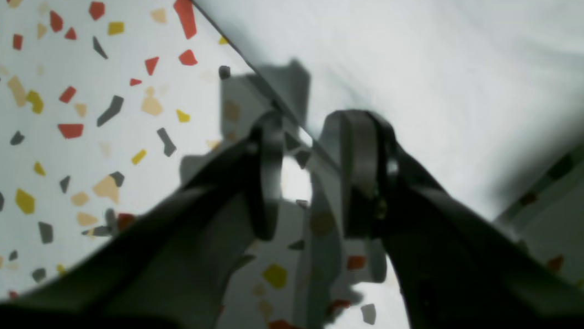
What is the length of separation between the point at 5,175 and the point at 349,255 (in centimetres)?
19.5

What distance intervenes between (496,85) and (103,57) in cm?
19.2

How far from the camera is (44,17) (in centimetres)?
16.9

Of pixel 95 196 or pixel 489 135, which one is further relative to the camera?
pixel 95 196

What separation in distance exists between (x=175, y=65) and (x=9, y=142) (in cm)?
10.8

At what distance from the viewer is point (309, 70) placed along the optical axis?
139 millimetres

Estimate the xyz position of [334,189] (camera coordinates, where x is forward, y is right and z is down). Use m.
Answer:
(0.141, 0.020, 0.012)

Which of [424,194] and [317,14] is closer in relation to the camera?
[424,194]

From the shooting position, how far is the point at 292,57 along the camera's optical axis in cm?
14.1

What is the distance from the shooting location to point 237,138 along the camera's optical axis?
14.9cm

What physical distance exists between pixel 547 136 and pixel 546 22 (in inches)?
1.90

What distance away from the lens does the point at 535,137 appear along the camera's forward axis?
0.389 ft

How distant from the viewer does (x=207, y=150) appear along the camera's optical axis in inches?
6.06

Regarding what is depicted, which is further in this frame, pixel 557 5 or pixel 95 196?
pixel 95 196

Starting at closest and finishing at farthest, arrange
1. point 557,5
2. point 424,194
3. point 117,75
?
point 424,194 < point 557,5 < point 117,75

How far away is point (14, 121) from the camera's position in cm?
17.8

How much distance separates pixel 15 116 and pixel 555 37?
0.27 metres

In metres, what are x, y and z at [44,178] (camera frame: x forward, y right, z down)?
(0.176, -0.134, 0.007)

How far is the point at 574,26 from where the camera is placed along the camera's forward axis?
4.40 inches

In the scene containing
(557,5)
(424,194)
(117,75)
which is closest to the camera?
(424,194)

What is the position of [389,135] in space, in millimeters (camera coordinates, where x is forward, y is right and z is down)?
(87, 29, -9)

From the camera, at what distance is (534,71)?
0.12 meters

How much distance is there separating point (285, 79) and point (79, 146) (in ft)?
0.39
